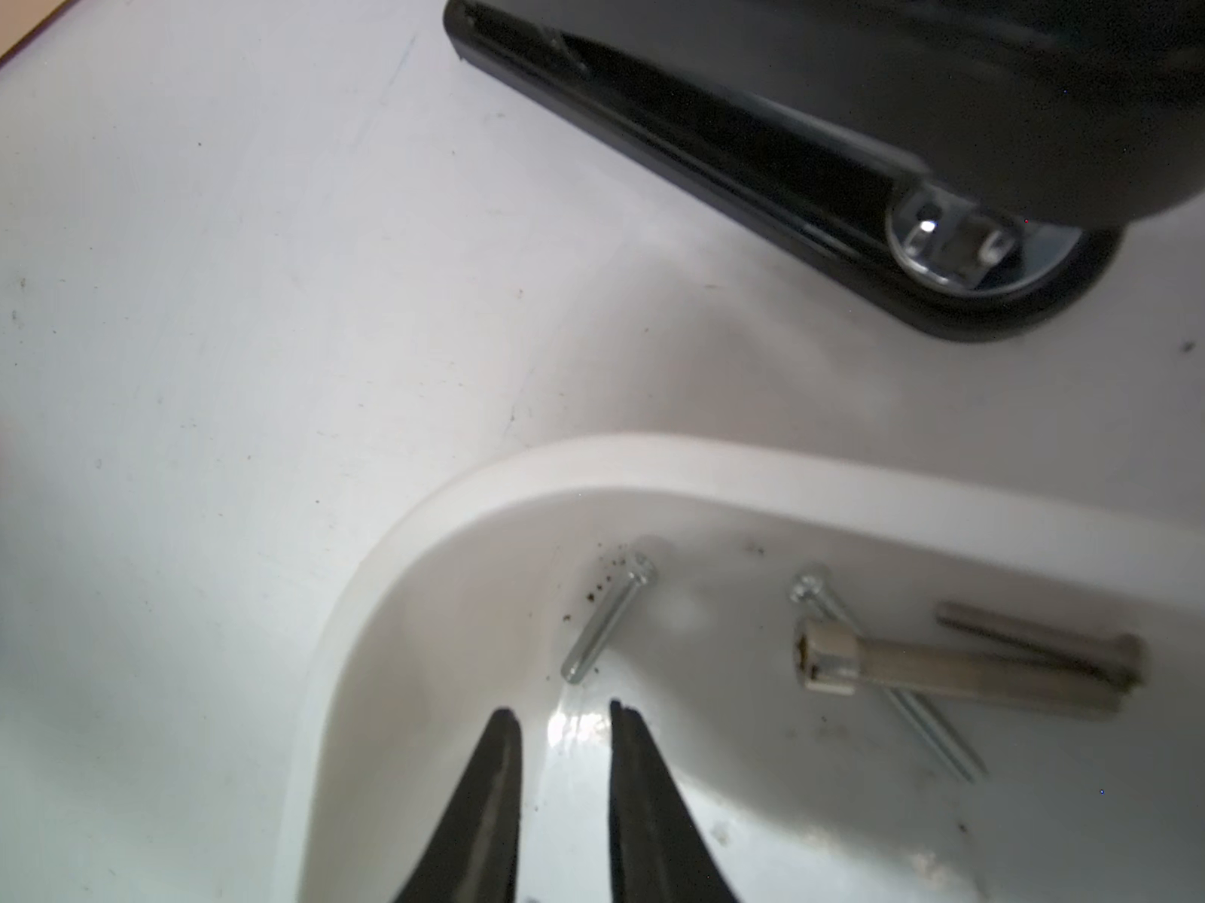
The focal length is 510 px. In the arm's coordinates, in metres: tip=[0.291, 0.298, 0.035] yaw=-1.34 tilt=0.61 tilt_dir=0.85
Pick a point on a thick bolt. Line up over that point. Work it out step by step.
Thick bolt: pixel (955, 673)
Going straight down, the gripper lands at: (595, 683)
Error right in the picture ≈ 0.068 m
Error up in the picture ≈ 0.014 m
Picture right, in the arm's axes = (cos(yaw), sin(yaw)) = (cos(-1.34), sin(-1.34)) = (0.229, -0.973)
Picture up, in the arm's axes = (-sin(yaw), cos(yaw)) = (0.973, 0.229)
Move = error right × picture right + error up × picture up = 0.068 × (0.229, -0.973) + 0.014 × (0.973, 0.229) = (0.029, -0.063) m
New position = tip + move = (0.291, 0.298) + (0.029, -0.063) = (0.320, 0.235) m
Length of the move = √(0.029² + (-0.063)²) = 0.069 m
Lined up to begin with (within 0.02 m)? 0.069 ≥ 0.02, so no
